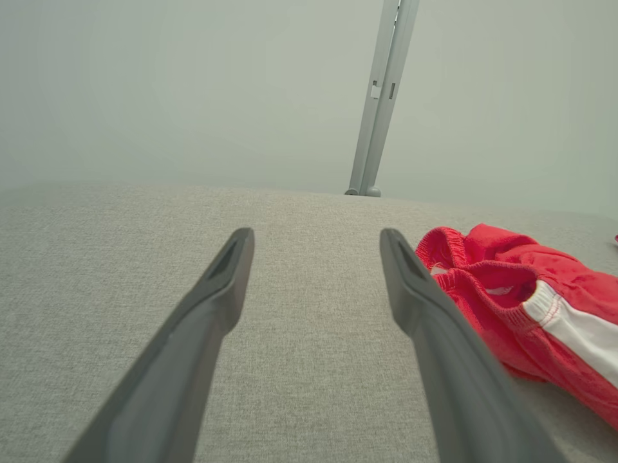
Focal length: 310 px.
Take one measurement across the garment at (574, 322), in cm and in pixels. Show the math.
Physical span ≈ 8.2 cm
Endpoints: (540, 379), (604, 273)
Span in the image = √((604 - 540)² + (379 - 273)²) = 124 px
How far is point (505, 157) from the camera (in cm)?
83.1
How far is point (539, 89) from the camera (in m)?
0.746
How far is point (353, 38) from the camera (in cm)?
65.2
